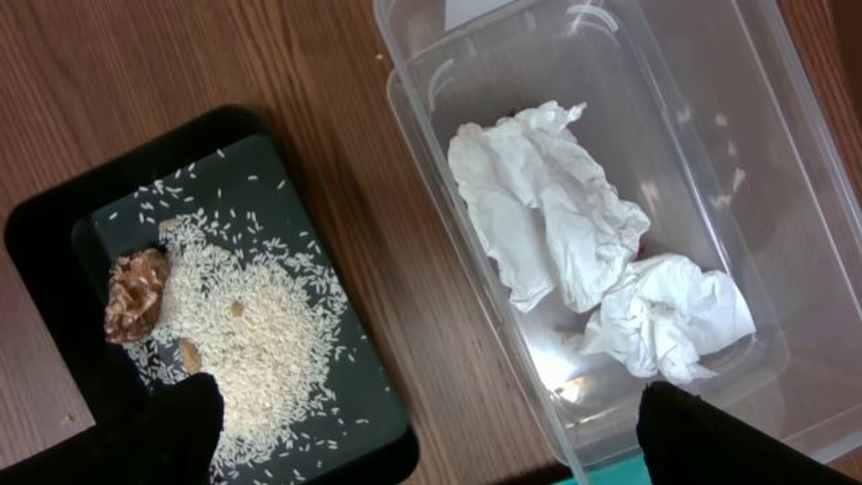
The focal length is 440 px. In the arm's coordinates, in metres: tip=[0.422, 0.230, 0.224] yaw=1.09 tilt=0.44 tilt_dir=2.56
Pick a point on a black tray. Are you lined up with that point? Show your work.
Black tray: at (63, 237)
Where the gripper would land: (417, 283)
Error right in the picture ≈ -0.255 m
Error up in the picture ≈ 0.032 m
Picture right, in the arm's axes = (cos(yaw), sin(yaw)) = (cos(1.09), sin(1.09)) = (0.462, 0.887)
Picture up, in the arm's axes = (-sin(yaw), cos(yaw)) = (-0.887, 0.462)
Move = error right * picture right + error up * picture up = -0.255 * (0.462, 0.887) + 0.032 * (-0.887, 0.462) = (-0.146, -0.211) m
New position = tip + move = (0.422, 0.230) + (-0.146, -0.211) = (0.276, 0.019) m
Length of the move = sqrt((-0.146)^2 + (-0.211)^2) = 0.257 m
Lined up (within 0.02 m)? 0.257 >= 0.02, so no
